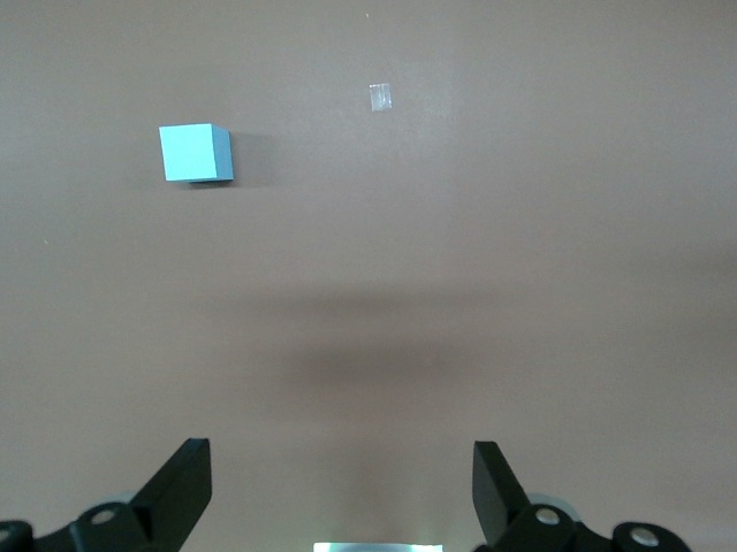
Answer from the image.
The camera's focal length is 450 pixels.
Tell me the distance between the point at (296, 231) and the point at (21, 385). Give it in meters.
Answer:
0.454 m
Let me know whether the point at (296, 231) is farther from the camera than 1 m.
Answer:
nope
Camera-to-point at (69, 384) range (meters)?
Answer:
0.622 m
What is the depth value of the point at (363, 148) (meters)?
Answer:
0.546 m
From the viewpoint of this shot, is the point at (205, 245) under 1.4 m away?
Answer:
yep
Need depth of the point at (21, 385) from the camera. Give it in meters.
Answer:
0.624 m
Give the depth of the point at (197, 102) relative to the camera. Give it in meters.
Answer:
0.538 m
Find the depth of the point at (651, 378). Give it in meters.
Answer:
0.603 m
